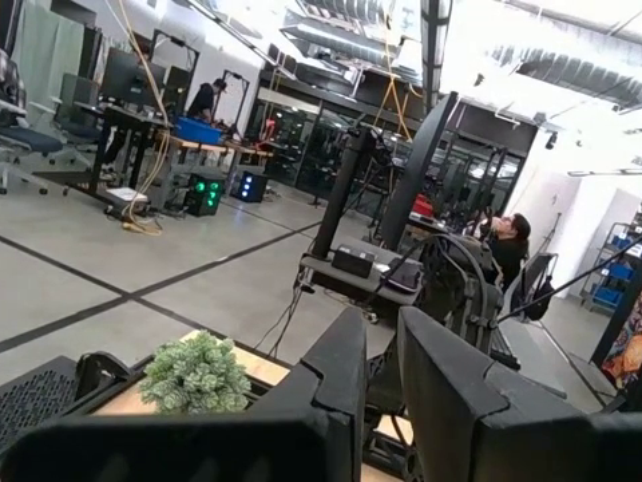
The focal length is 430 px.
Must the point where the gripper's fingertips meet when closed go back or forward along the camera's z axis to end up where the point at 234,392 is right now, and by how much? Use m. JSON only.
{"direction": "forward", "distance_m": 0.492}

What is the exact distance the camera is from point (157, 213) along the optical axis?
4513 millimetres

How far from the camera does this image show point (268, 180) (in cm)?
568.9

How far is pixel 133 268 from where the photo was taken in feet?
10.223

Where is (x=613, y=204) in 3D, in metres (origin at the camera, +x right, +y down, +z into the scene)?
(3.244, -0.408, 4.622)

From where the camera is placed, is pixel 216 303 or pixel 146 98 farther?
pixel 146 98

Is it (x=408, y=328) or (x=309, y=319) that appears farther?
(x=309, y=319)

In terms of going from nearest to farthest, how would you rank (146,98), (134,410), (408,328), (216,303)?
(408,328)
(134,410)
(216,303)
(146,98)

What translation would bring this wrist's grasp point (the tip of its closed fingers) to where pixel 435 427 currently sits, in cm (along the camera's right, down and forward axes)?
(0.5, 1.3, -3.3)

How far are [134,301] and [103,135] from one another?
2.232 meters

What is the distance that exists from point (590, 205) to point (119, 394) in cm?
526.2

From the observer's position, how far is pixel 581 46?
137.21 inches

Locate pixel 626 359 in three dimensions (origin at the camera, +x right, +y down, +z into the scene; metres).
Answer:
(2.489, 0.964, 3.369)

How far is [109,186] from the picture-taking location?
180.43 inches

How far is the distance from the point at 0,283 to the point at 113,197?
1.768 metres

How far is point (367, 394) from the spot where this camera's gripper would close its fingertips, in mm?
610

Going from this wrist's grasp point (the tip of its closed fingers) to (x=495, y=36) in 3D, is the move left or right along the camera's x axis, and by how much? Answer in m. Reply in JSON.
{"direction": "right", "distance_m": 1.474}

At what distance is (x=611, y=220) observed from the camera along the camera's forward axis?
4.641 m

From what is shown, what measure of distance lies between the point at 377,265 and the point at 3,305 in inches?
80.13

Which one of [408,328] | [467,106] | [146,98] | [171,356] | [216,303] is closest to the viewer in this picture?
[408,328]

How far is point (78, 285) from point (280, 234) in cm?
266.6

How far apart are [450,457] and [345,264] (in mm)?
1167

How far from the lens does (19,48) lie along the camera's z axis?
15.171 feet

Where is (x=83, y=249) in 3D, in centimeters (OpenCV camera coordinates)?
(-169.7, 6.3, 317.2)

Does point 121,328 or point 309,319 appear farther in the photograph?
point 309,319

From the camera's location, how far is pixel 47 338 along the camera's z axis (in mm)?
2108

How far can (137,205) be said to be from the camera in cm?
418.2
